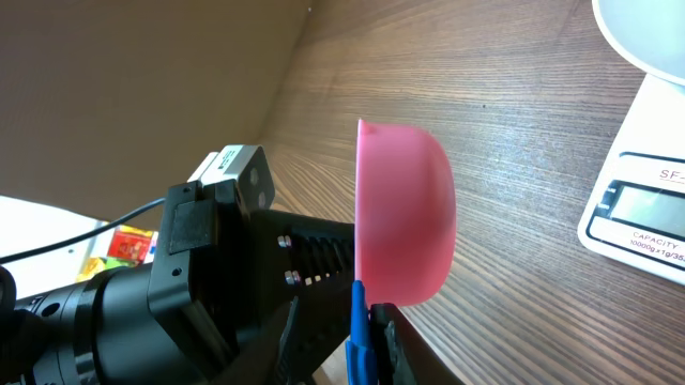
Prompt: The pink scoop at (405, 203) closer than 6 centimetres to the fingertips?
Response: yes

